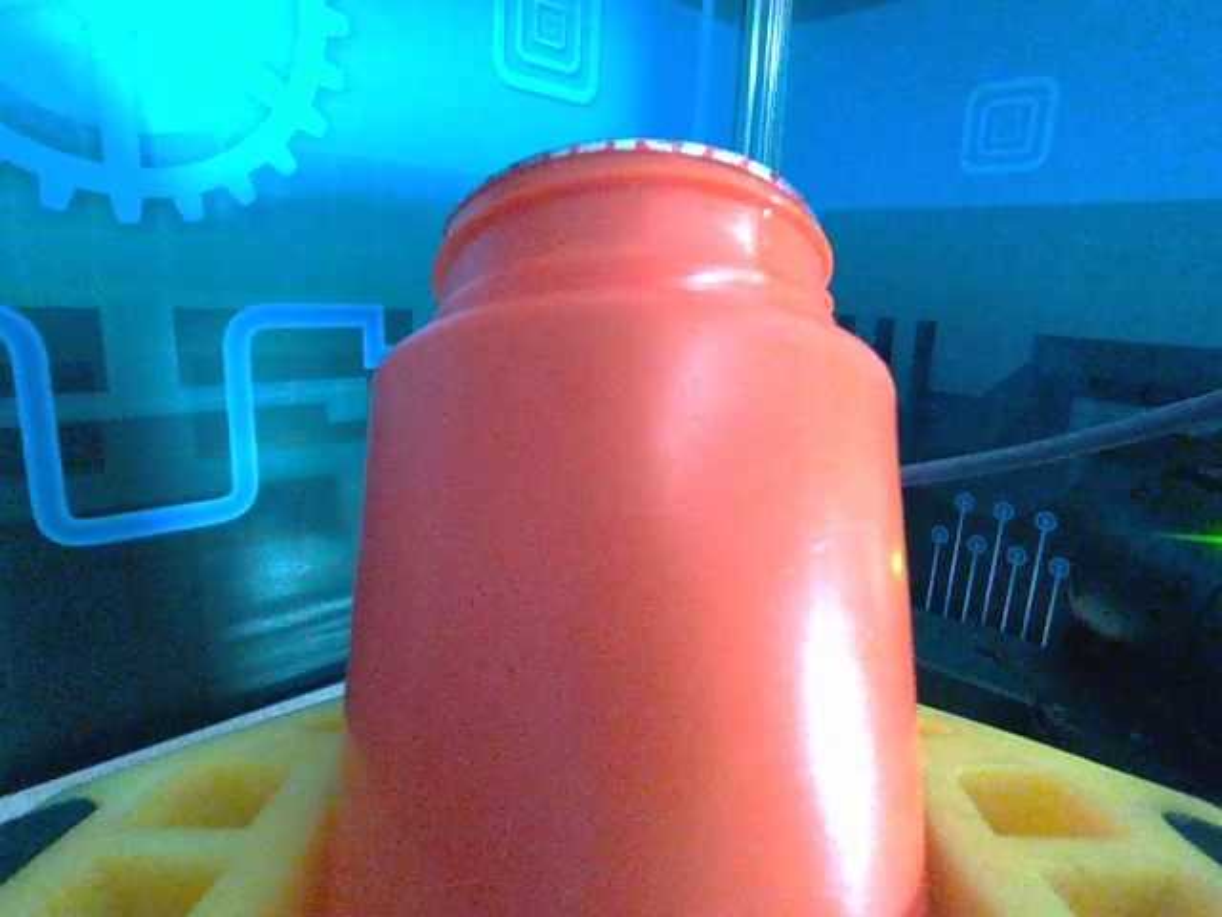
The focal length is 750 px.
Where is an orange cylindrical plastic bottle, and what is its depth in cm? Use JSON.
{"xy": [634, 698], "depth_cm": 5.1}
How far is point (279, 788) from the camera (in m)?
0.06
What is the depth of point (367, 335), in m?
0.58
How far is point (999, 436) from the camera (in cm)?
69.0
